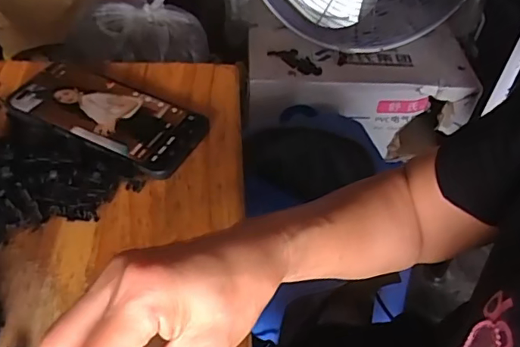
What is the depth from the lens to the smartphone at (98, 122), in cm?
43.9
